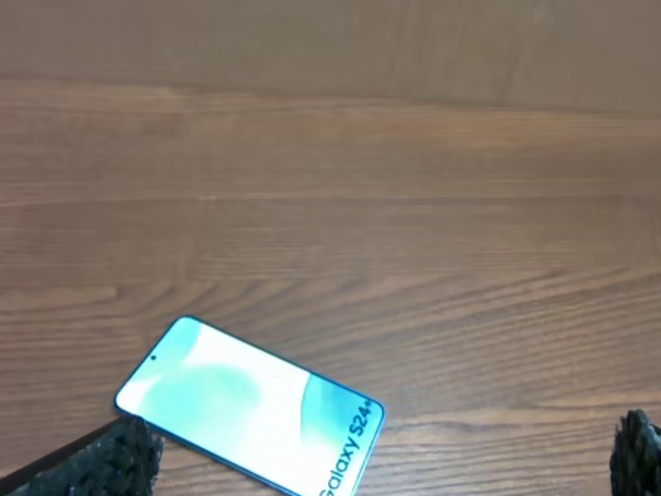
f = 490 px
Tell me how wide the phone at (231, 399) is. (in inches) Answer in JSON. -> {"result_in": 2.8}
How much does the phone at (231, 399) measure along its longest side? (in inches) Answer in JSON. -> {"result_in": 6.1}
